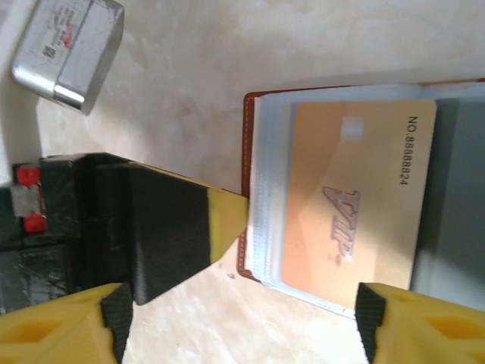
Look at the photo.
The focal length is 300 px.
Does a 7.9 cm forward stroke of the gripper leave the fingertips short of the orange credit card near (356, 189)?
A. Yes B. No
B.
If the orange credit card near (356, 189) stays put, which way does the label near (61, 36) go to reach it, right or left?
A. right B. left
A.
In the displayed image, does the label near (61, 36) lie down or up relative to the orange credit card near (356, 189)?
A. down B. up
B.
Would the fingertips end up short of the label near (61, 36) if the gripper moved forward exactly 7.2 cm?
A. Yes B. No
B.
